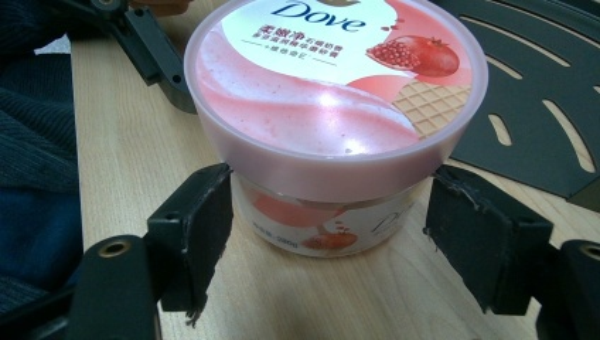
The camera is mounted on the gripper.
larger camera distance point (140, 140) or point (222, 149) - Point (140, 140)
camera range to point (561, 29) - 237 mm
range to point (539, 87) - 198 mm
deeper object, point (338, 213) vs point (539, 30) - Point (539, 30)
